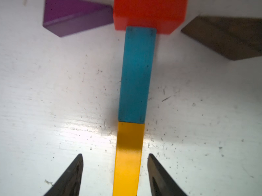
Should the TCP slide left or right to align with the short red wooden brick at (x=149, y=13)?
right
How far up or down in the gripper frame must the TCP shift to be aligned with the purple wooden wedge at (x=76, y=17) in cm? Count up as positive.
10.3
For this frame, decide whether the end effector is aligned with the long yellow wooden bar at (x=129, y=153) to within 1 cm. Answer yes or no.
no
